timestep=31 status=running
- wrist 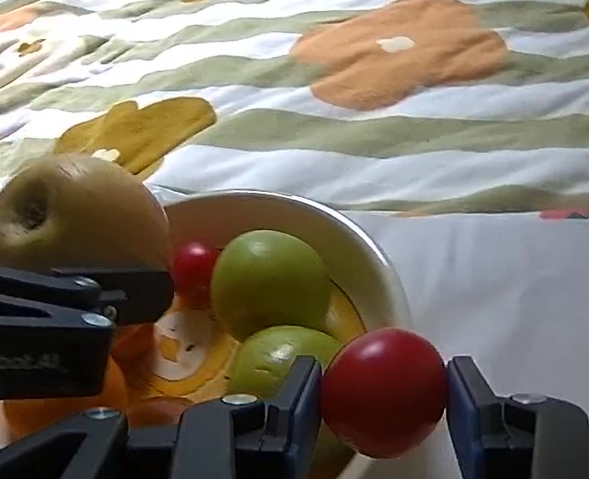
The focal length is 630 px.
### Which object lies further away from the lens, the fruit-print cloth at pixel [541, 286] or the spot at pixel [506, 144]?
The spot at pixel [506, 144].

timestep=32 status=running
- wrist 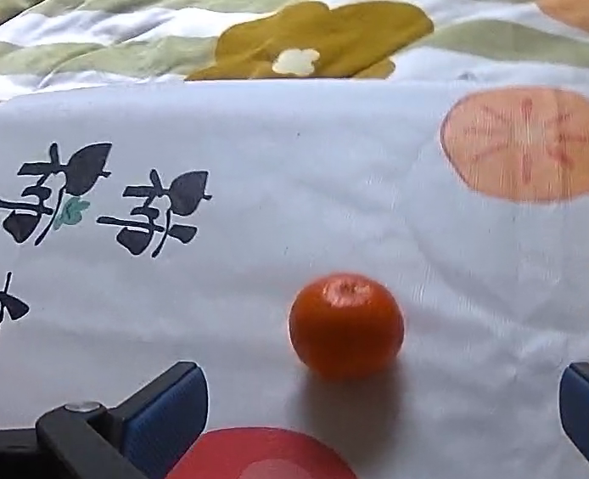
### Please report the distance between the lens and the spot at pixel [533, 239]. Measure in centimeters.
23.4 centimeters.

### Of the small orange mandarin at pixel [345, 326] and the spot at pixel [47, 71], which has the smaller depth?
The small orange mandarin at pixel [345, 326].

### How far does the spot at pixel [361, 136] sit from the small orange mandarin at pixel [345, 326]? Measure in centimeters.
12.2 centimeters.

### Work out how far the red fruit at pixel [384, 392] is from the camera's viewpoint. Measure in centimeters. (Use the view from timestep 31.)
13.2 centimeters.

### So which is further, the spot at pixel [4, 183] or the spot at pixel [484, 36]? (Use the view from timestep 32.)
The spot at pixel [484, 36].

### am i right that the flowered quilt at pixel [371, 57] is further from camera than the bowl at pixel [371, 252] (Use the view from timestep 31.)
Yes.

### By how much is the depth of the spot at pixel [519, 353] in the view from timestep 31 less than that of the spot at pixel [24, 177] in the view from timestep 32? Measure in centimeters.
6.1 centimeters.

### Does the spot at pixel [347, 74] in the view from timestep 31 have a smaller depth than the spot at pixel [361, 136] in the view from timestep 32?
No.

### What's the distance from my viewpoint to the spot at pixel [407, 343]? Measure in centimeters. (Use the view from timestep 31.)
13.7 centimeters.

